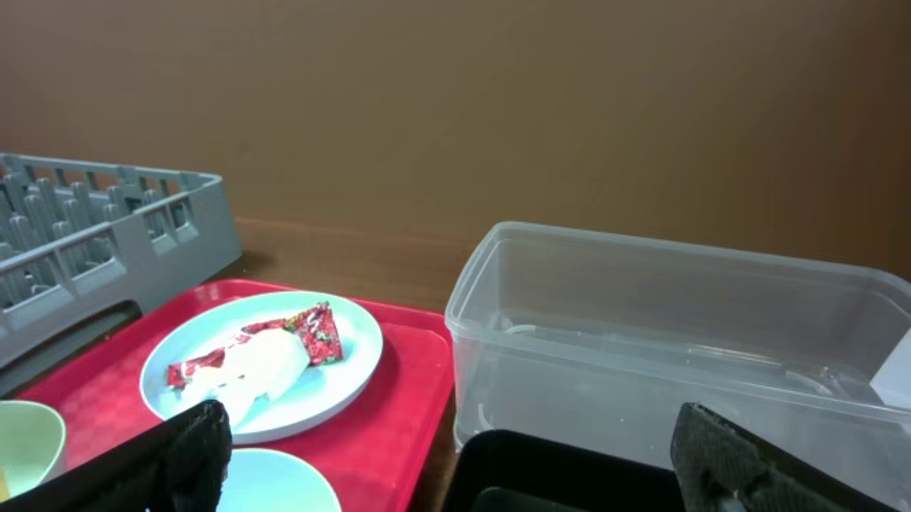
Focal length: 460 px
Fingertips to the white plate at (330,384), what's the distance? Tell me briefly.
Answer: About 11.6 inches from the white plate at (330,384).
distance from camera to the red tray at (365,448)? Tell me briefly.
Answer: 12.4 inches or so.
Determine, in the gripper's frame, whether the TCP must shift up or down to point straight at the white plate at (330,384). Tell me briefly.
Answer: You'd move down.
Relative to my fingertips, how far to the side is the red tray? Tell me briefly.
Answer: That's 2.4 inches to the left.
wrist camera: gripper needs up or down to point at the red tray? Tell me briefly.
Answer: Down.
